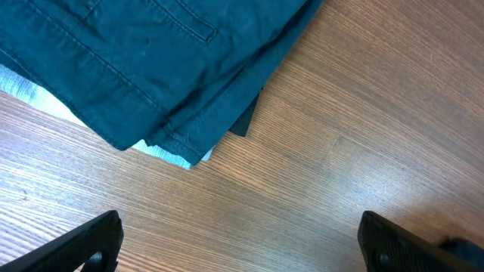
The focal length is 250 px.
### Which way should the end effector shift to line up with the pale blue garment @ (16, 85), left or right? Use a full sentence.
For alignment with the pale blue garment @ (16, 85), the direction of travel is left.

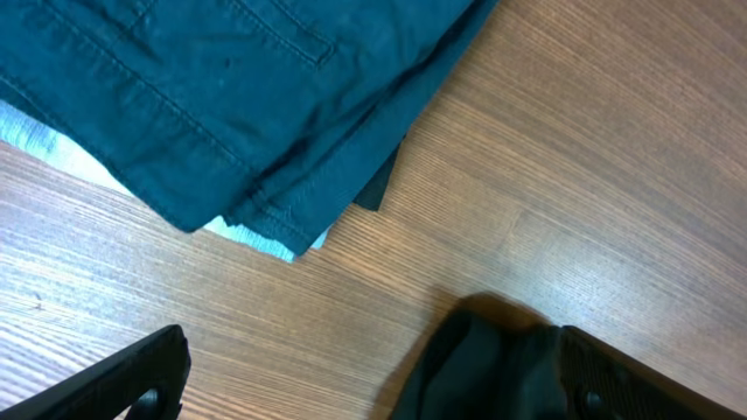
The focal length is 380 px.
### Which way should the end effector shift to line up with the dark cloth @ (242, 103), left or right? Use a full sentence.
For alignment with the dark cloth @ (242, 103), the direction of travel is left.

